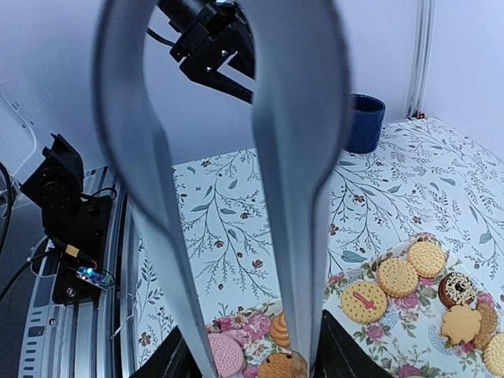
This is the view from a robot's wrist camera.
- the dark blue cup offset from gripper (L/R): right: 18.5 cm
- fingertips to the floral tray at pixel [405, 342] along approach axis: 5.2 cm
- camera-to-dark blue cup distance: 40.6 cm
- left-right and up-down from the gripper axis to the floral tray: right: 14.3 cm, down: 13.0 cm
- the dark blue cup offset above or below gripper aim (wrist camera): up: 1.9 cm
